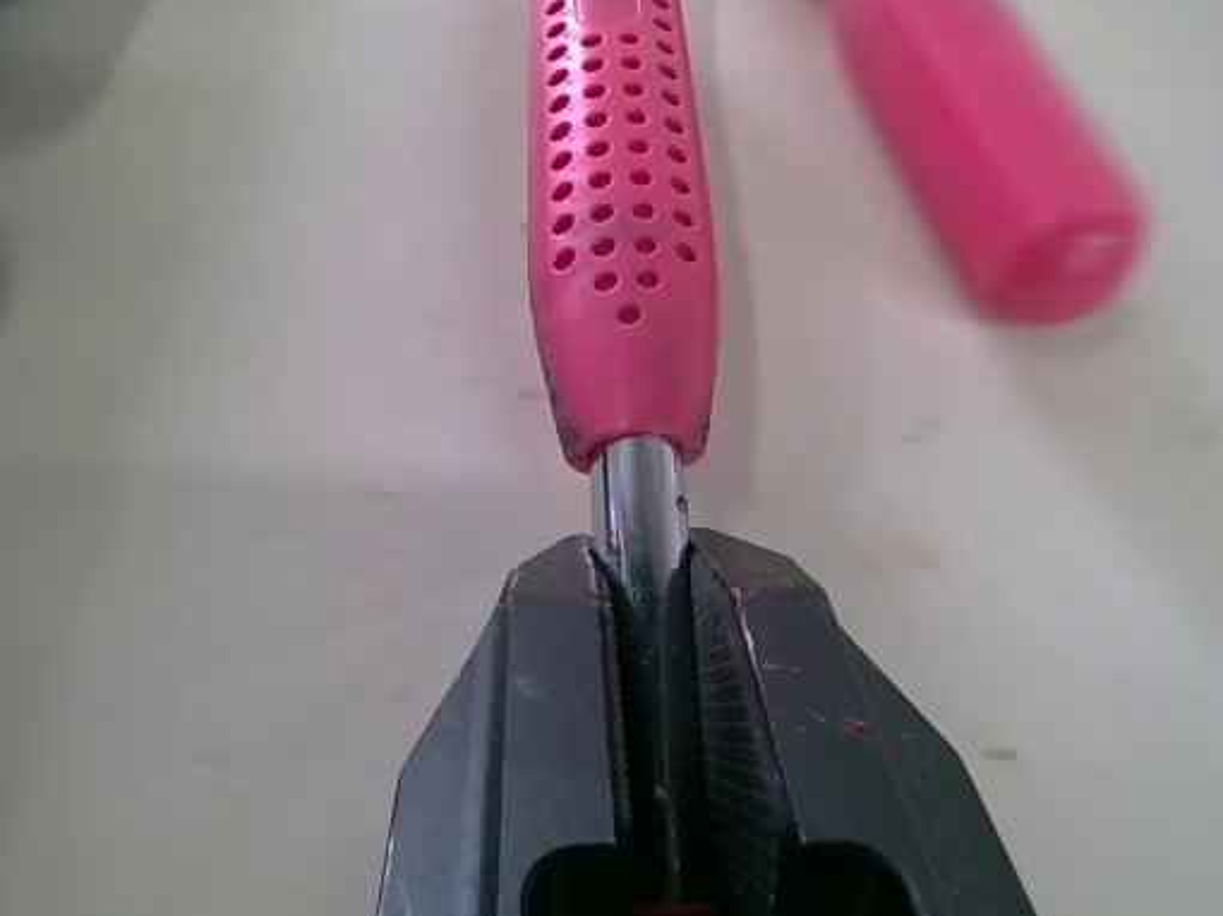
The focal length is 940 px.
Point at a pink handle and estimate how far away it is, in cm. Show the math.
Pixel: (622, 250)
Opposite edges: (531, 194), (705, 185)
Size in pixels = √((705 - 531)² + (194 - 185)²) = 174 px
True size ≈ 2.1 cm
Distance = focal length · true size / size in pixels = 940 · 2.1 / 174 = 11.3 cm
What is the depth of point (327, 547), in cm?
11.5
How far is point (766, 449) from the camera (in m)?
0.128
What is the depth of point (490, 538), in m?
0.117
